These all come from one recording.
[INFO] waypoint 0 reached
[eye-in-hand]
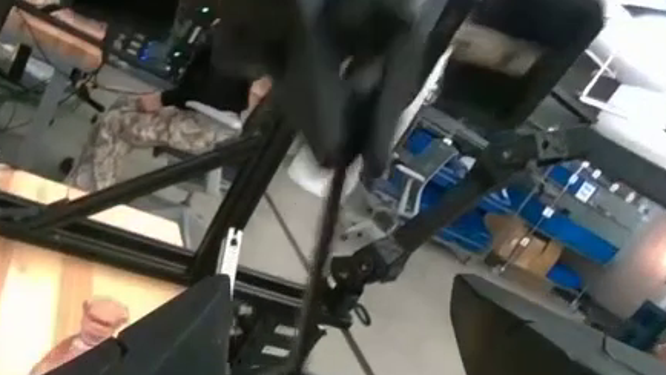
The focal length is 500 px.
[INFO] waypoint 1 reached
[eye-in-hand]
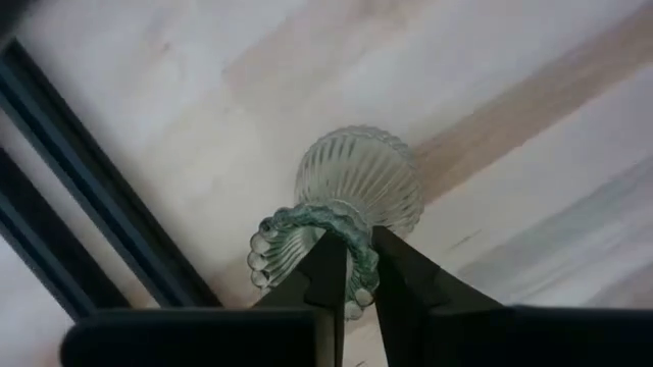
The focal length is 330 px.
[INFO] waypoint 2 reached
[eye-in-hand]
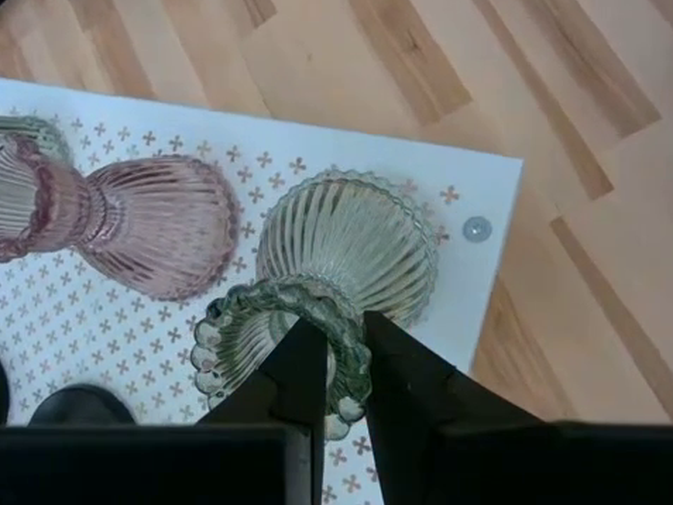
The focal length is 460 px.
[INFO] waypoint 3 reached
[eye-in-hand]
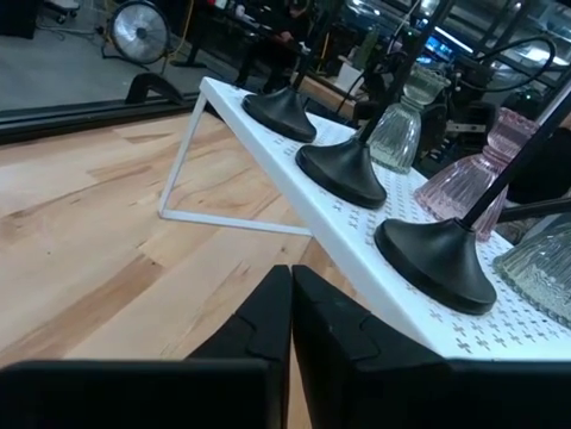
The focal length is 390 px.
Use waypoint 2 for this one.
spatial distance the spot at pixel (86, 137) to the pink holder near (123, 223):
9.9 centimetres.
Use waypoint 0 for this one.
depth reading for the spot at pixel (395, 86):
14.1 centimetres.
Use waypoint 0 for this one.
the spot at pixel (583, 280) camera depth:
480.2 centimetres.
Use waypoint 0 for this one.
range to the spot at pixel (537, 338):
7.5 centimetres.
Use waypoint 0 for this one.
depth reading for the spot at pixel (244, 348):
73.1 centimetres.
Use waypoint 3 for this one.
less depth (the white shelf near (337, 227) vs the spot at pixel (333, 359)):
The spot at pixel (333, 359).
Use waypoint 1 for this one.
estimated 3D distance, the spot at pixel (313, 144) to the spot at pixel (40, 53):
17.0 centimetres.
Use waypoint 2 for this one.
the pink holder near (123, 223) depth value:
16.4 centimetres.
